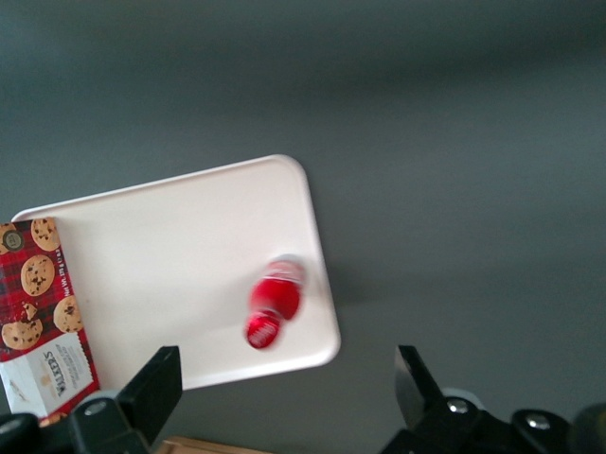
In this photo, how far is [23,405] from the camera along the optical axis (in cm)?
37.6

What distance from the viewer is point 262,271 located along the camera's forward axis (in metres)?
0.442

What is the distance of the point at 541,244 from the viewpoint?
1.420ft

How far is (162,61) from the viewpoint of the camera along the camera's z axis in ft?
1.376

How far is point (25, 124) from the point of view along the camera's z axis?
1.412 feet

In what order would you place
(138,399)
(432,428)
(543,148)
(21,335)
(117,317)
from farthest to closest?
(117,317) → (543,148) → (21,335) → (138,399) → (432,428)

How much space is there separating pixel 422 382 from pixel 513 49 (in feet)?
1.436

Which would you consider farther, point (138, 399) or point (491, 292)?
point (491, 292)

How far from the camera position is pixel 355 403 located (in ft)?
1.504

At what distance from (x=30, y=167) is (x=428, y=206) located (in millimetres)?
478

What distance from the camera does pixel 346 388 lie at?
1.496ft

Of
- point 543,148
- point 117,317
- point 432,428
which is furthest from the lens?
point 117,317

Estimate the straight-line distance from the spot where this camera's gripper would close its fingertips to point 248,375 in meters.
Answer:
0.335

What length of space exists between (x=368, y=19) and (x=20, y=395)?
0.551m

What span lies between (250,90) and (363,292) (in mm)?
273

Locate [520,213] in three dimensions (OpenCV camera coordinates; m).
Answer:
(0.252, -0.017, 0.429)

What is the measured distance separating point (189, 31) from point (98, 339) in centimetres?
39.0

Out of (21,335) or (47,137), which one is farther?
(47,137)

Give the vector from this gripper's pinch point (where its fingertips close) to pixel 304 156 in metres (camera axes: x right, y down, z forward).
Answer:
(0.006, -0.136, 0.271)

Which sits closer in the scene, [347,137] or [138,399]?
[138,399]

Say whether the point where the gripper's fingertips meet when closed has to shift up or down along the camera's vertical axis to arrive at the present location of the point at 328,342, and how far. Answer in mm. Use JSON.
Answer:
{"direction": "down", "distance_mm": 89}

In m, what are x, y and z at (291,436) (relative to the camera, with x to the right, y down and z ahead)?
(-0.021, 0.268, 0.464)

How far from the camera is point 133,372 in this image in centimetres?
46.1

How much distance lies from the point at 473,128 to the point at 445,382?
312mm

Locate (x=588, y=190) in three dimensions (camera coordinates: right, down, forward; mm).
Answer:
(331, -44, 425)

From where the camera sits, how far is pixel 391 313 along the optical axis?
44.4 centimetres

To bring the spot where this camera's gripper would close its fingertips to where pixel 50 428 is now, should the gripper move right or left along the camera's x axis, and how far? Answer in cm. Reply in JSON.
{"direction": "left", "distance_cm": 6.2}
